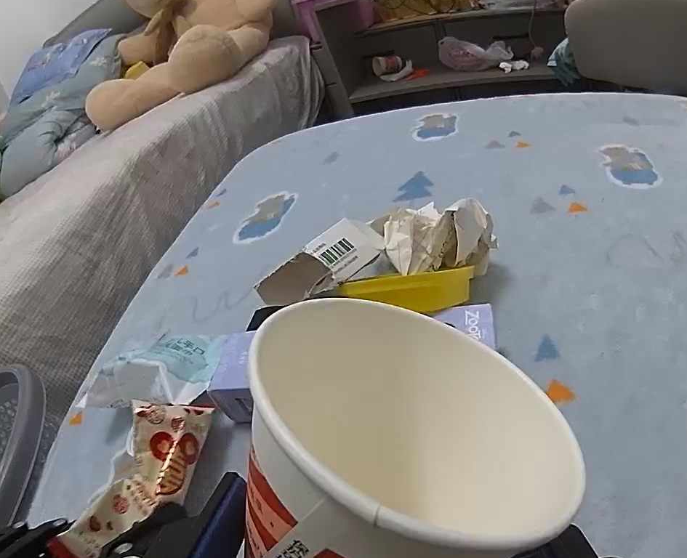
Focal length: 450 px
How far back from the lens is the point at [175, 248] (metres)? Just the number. 0.463
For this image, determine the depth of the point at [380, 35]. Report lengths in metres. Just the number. 1.415
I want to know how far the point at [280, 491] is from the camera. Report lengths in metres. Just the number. 0.068
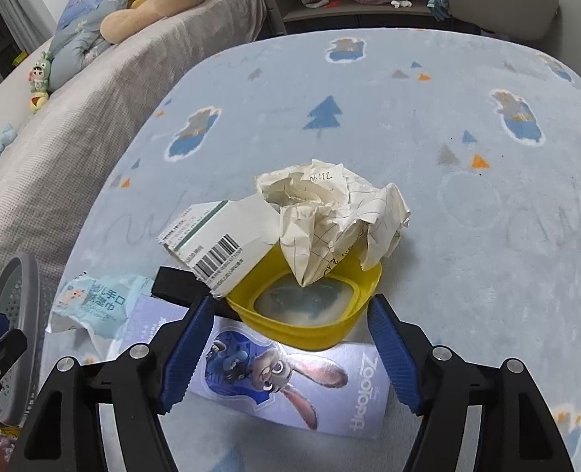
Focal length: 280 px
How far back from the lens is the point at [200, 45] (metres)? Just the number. 0.721
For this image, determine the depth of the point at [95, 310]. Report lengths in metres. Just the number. 0.152
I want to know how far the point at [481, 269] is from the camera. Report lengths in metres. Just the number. 0.135
